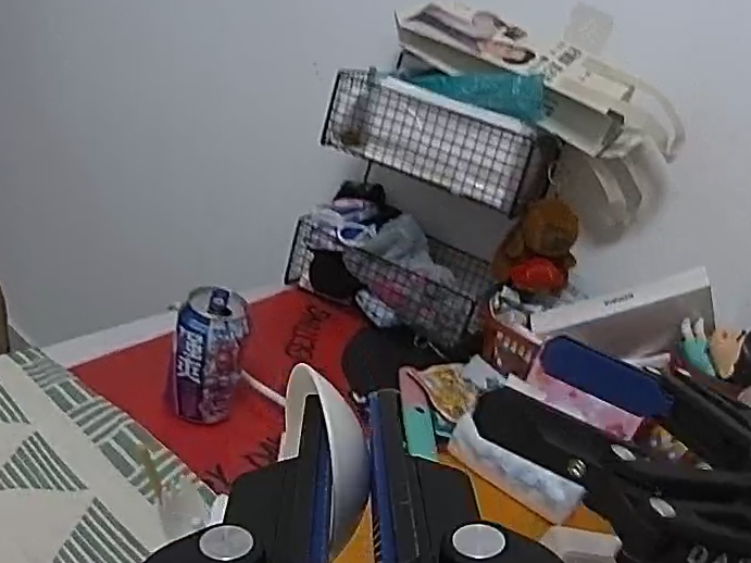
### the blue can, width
About 58 mm.

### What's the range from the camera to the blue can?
About 538 mm.

